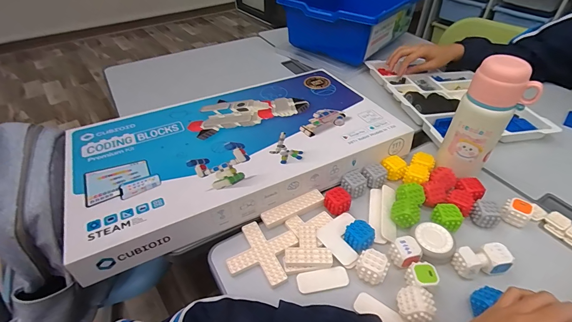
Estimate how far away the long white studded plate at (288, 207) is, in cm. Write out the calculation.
Edge pixels: (263, 222), (322, 195)
True size ≈ 10.1 cm
Apparent size = √((322 - 263)² + (222 - 195)²) = 65 px
Focal length ≈ 310 px
Depth = focal length × true size / apparent size = 310 × 10.1 / 65 = 48.2 cm
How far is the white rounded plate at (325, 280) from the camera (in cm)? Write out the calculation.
Edge pixels: (297, 284), (348, 275)
True size ≈ 6.8 cm
Apparent size = √((348 - 297)² + (284 - 275)²) = 52 px
Depth = focal length × true size / apparent size = 310 × 6.8 / 52 = 40.5 cm
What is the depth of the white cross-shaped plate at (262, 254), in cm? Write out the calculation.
Edge pixels: (226, 260), (287, 278)
True size ≈ 8.9 cm
Apparent size = √((287 - 226)² + (278 - 260)²) = 64 px
Depth = focal length × true size / apparent size = 310 × 8.9 / 64 = 43.1 cm
